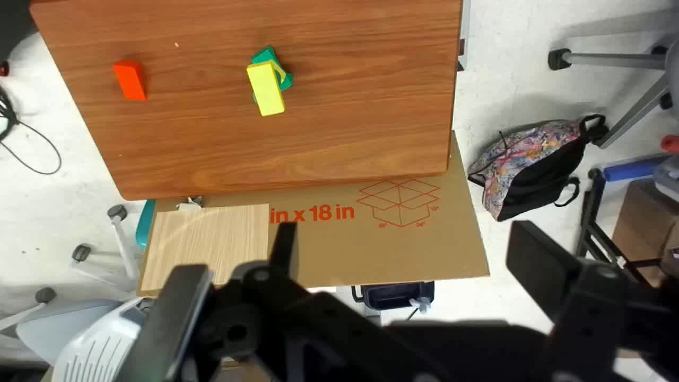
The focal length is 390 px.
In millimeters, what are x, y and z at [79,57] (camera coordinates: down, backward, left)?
(-197, -568, 379)

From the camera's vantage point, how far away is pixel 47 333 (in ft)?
4.819

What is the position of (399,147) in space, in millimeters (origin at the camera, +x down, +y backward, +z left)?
(-75, -652, -99)

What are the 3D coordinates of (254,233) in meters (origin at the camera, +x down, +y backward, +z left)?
(0.074, -0.687, 0.150)

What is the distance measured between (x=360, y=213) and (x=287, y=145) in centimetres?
17.7

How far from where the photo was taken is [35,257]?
181.8 cm

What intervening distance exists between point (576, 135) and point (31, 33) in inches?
70.04

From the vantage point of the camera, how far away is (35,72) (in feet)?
4.335

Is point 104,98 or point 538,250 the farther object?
point 104,98

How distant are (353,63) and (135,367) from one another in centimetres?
54.2

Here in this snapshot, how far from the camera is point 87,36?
551 millimetres

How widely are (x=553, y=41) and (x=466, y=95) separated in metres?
0.306

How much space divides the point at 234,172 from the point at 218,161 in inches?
1.33

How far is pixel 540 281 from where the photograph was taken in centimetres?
13.8

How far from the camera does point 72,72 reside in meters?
0.581

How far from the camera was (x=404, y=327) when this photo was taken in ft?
0.317

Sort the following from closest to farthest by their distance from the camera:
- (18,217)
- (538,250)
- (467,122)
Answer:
1. (538,250)
2. (467,122)
3. (18,217)

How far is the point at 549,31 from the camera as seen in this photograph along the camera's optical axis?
1236 millimetres

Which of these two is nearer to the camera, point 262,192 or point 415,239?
point 415,239

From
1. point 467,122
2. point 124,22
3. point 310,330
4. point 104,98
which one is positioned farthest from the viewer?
point 467,122

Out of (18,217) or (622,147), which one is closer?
(622,147)

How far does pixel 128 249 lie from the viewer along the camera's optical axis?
169.7cm

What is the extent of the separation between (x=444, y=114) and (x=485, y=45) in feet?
2.616
